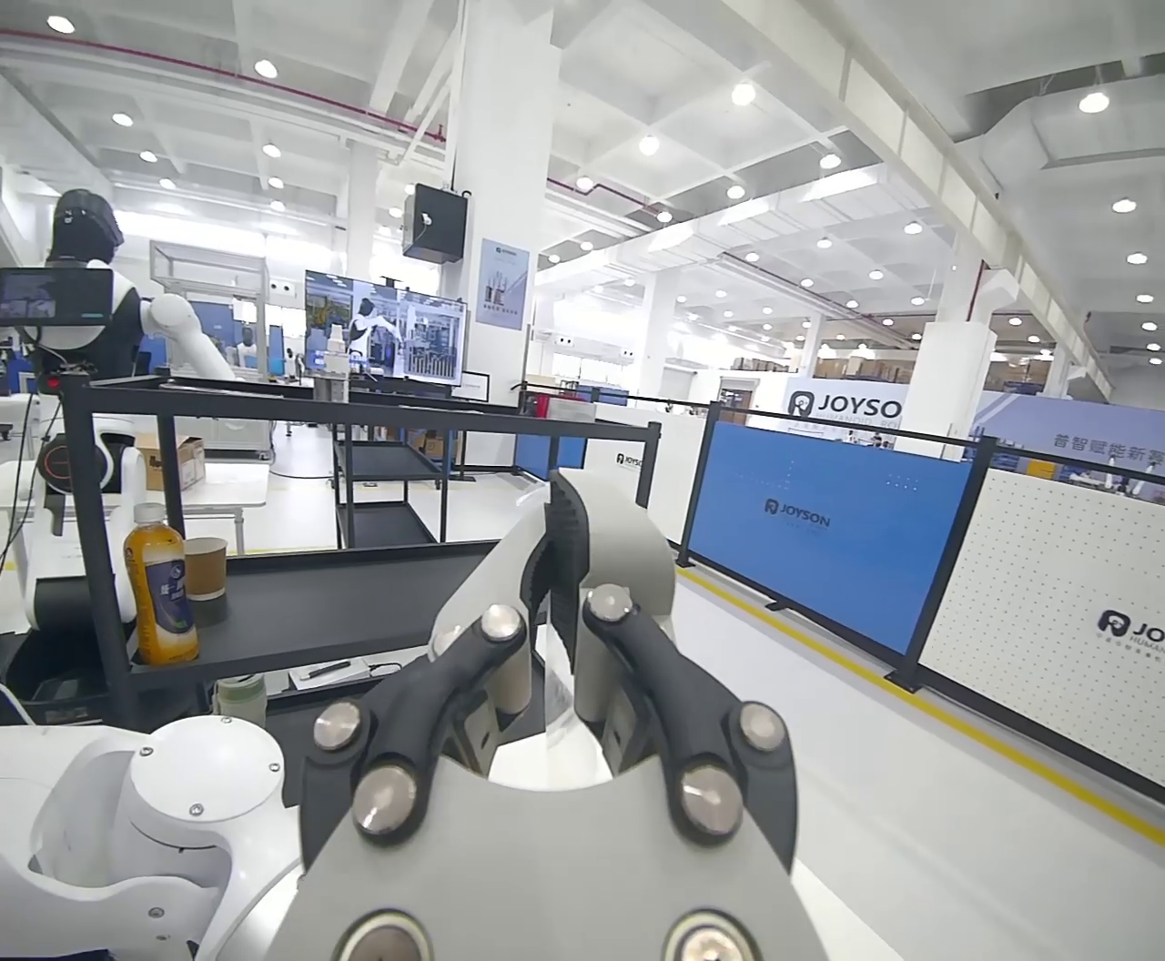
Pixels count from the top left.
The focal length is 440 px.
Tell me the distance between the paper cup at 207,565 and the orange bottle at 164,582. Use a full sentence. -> The segment joining the paper cup at 207,565 and the orange bottle at 164,582 has a length of 169 millimetres.
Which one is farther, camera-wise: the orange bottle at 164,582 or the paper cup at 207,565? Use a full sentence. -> Out of the orange bottle at 164,582 and the paper cup at 207,565, the one further from the camera is the paper cup.
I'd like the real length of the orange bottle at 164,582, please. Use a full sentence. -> A ruler laid along the orange bottle at 164,582 would read about 201 millimetres.
